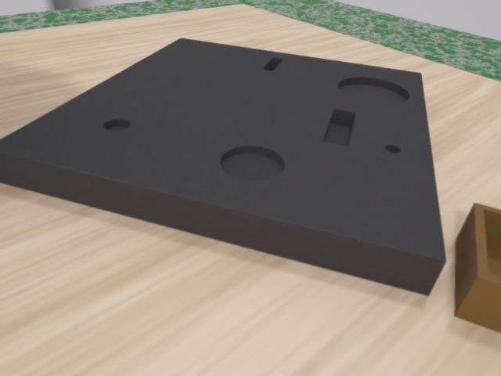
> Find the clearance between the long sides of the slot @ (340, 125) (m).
0.014 metres.
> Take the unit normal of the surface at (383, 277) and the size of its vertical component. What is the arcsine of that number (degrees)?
0°.
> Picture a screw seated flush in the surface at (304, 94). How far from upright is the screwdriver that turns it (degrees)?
0°.
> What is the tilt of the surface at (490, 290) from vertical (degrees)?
0°.
